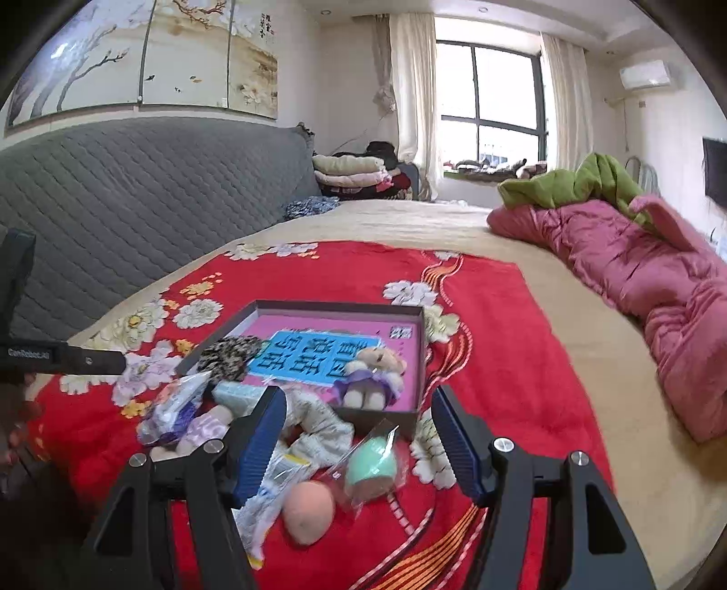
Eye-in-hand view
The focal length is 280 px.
Question: Compare the depth of pixel (246, 349) and pixel (507, 226). Which is farther?
(A) pixel (246, 349)
(B) pixel (507, 226)
Answer: (B)

Question: depth from camera for pixel (382, 227)
(A) 0.639 m
(B) 0.392 m
(C) 1.041 m
Answer: (C)

Question: what depth is pixel (583, 288) at
(A) 0.562 m
(B) 0.929 m
Answer: (A)

Question: pixel (444, 496) further than 0.4 m from cam
(A) Yes
(B) No
Answer: (B)

Question: Check which of pixel (244, 401) and pixel (256, 352) is farther from the camera.
(A) pixel (244, 401)
(B) pixel (256, 352)
Answer: (B)

